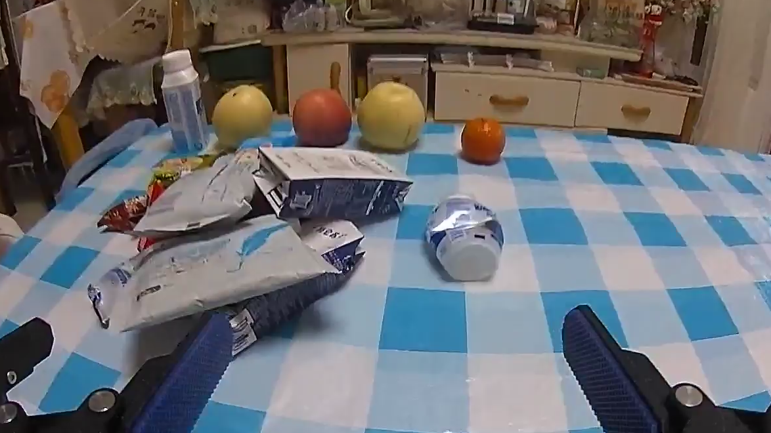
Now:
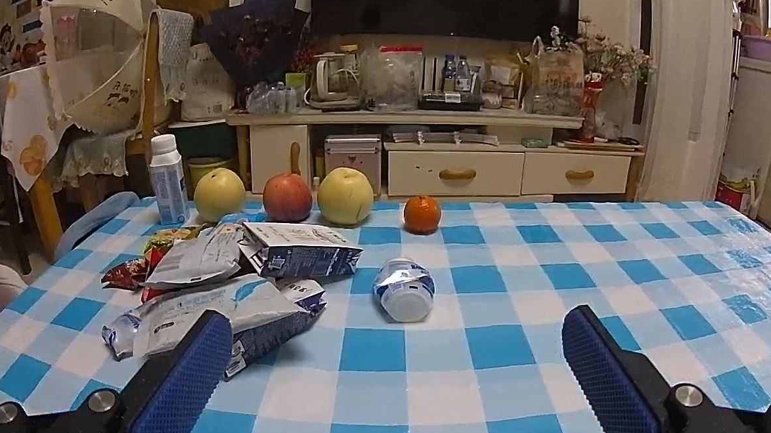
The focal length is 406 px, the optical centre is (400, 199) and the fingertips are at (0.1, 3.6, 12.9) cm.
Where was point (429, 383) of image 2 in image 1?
[496, 371]
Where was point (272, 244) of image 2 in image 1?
[296, 176]
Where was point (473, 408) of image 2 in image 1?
[552, 409]
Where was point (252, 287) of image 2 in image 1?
[265, 235]
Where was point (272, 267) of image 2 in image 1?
[295, 206]
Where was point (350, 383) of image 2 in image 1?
[393, 367]
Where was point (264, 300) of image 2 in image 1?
[279, 255]
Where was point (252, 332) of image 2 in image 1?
[264, 298]
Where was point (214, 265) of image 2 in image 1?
[218, 205]
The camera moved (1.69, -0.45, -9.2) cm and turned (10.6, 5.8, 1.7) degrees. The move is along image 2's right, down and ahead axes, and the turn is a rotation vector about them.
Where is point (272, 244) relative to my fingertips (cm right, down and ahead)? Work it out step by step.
Match in image 1: (296, 176)
Lens distortion: too large to triangulate
Depth by eye ≈ 35.4 cm
Right of the camera ≈ -11.6 cm
Down from the camera ≈ 4.1 cm
From the fingertips = (right, down, depth) - fingertips = (-11.6, 4.1, 35.4) - (0.1, 3.6, 12.9) = (-11.7, 0.5, 22.5) cm
Between the fingers? no
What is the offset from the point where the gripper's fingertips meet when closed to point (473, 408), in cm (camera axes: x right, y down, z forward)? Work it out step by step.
Match in image 1: (552, 409)
Lens distortion: large, but it mostly cancels out here
Without the rotation = (552, 409) rotated by (-10.6, -5.8, -1.7) degrees = (530, 501)
Shift in y = 501 - 408 = 93 px
Pixels from centre = 501 - 199 = 302 px
Depth = (focal length · move down - pixels from centre · move ahead) / shift = (406 · (-0.45) - 302 · (-9.2)) / 93 = (-182.7 - (-2778.4)) / 93 = 2595.7 / 93 = 27.9 cm
Right of the camera ≈ 5.6 cm
Down from the camera ≈ 16.0 cm
From the fingertips = (right, down, depth) - fingertips = (5.6, 16.0, 27.9) - (0.1, 3.6, 12.9) = (5.5, 12.4, 15.0) cm
Between the fingers? no
